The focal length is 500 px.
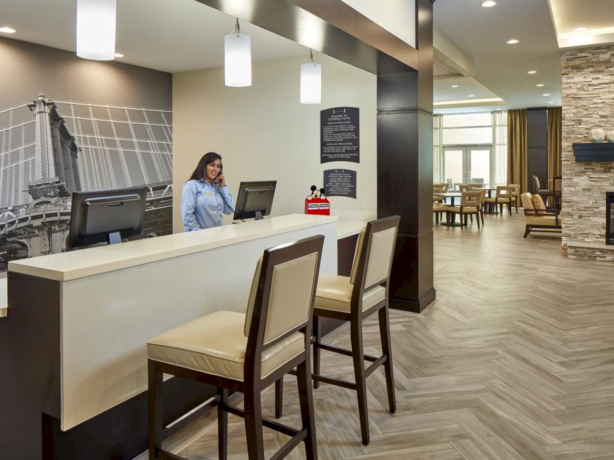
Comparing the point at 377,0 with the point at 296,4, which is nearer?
the point at 296,4

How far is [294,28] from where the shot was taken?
10.0 ft

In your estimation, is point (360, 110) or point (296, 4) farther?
point (360, 110)

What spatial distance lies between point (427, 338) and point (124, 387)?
8.33 ft

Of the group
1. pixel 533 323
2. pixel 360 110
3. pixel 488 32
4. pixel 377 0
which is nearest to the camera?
pixel 377 0

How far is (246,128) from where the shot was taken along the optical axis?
628 cm

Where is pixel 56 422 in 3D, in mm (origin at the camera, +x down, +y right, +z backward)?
(752, -979, -1954)

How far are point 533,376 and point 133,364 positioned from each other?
248cm

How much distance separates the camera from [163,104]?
6.85 m

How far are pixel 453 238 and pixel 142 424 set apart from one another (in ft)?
26.7

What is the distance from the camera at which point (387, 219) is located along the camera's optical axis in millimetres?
2566

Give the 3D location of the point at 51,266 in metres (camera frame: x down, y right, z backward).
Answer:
(0.14, -0.94, -1.85)

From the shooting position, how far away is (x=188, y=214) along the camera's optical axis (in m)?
4.12

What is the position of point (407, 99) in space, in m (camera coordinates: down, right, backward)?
(-1.18, 0.91, -4.53)

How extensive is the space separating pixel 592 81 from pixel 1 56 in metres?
7.57

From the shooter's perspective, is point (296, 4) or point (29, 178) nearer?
point (296, 4)

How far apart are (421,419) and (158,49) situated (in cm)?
480

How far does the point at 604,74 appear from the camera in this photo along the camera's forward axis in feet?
23.5

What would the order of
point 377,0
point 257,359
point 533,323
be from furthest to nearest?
1. point 533,323
2. point 377,0
3. point 257,359

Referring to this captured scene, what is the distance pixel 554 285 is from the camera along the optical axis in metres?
5.81

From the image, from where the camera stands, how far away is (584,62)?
728cm

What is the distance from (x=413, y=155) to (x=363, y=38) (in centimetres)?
141

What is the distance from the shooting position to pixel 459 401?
288 cm
